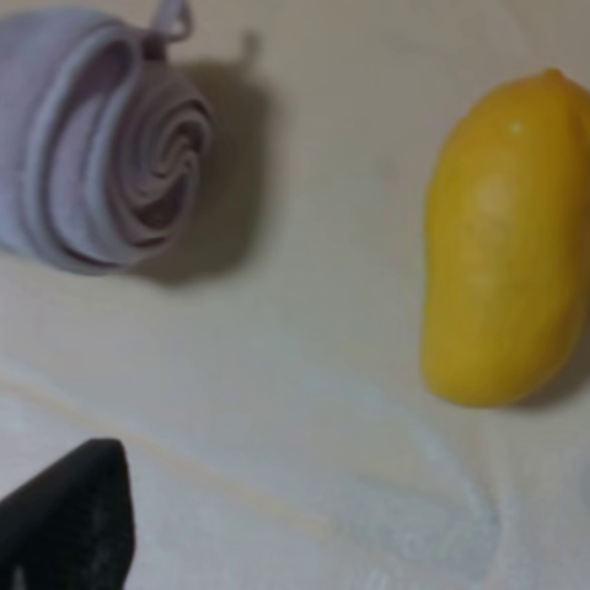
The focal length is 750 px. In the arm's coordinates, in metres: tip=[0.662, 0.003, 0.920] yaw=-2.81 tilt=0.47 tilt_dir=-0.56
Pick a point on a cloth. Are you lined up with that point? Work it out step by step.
Cloth: at (105, 128)
Spot straight below the gripper: (512, 368)
Gap right in the picture ≈ -0.134 m
Gap up in the picture ≈ 0.081 m
Picture right, in the arm's axes = (cos(yaw), sin(yaw)) = (cos(-2.81), sin(-2.81)) = (-0.946, -0.326)
Picture up, in the arm's axes = (-sin(yaw), cos(yaw)) = (0.326, -0.946)
Move = gap right × picture right + gap up × picture up = -0.134 × (-0.946, -0.326) + 0.081 × (0.326, -0.946) = (0.153, -0.033) m
Goal = tip + move = (0.662, 0.003) + (0.153, -0.033) = (0.815, -0.030) m
Distance to move = √(0.153² + (-0.033)²) = 0.157 m
Lined up (within 0.02 m)? 0.157 ≥ 0.02, so no
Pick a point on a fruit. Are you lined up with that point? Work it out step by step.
Fruit: at (515, 199)
Spot straight below the gripper: (512, 368)
Gap right in the picture ≈ 0.002 m
Gap up in the picture ≈ 0.055 m
Picture right, in the arm's axes = (cos(yaw), sin(yaw)) = (cos(-2.81), sin(-2.81)) = (-0.946, -0.326)
Picture up, in the arm's axes = (-sin(yaw), cos(yaw)) = (0.326, -0.946)
Move = gap right × picture right + gap up × picture up = 0.002 × (-0.946, -0.326) + 0.055 × (0.326, -0.946) = (0.016, -0.053) m
Goal = tip + move = (0.662, 0.003) + (0.016, -0.053) = (0.678, -0.050) m
Distance to move = √(0.016² + (-0.053)²) = 0.055 m
Lined up (within 0.02 m)? 0.055 ≥ 0.02, so no
